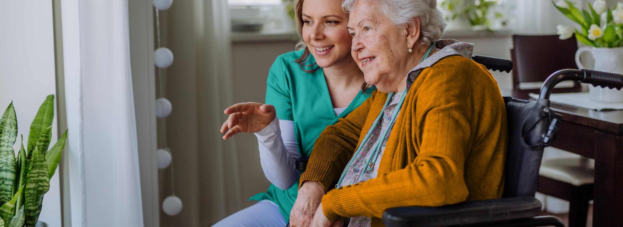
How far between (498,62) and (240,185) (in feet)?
6.06

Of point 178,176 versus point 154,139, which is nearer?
point 154,139

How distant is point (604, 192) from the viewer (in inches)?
66.6

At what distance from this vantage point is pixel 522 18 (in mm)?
3191

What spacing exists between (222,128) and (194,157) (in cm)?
131

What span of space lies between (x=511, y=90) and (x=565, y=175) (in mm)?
547

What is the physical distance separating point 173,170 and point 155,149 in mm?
534

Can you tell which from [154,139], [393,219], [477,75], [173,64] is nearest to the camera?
[393,219]

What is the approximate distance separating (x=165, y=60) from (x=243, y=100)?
77 cm

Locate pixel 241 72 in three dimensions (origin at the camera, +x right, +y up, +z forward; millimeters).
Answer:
(-373, 221, 2701)

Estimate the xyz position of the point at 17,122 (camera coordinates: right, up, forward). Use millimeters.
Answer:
(-918, -29, 1583)

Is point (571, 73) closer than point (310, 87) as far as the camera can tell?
Yes

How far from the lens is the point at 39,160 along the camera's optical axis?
1371mm

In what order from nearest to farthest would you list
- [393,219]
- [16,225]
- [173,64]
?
[393,219] → [16,225] → [173,64]

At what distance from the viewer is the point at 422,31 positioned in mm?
1174

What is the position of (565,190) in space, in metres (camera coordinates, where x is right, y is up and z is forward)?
(1.06, -0.32, 2.11)

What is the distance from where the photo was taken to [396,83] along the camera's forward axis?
1242 mm

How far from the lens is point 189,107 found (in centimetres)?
247

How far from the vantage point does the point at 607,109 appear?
1945 mm

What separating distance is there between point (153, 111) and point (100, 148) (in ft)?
1.50

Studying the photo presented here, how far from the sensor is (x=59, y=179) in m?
1.64

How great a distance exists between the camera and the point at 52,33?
156 cm

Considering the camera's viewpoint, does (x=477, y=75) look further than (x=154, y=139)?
No
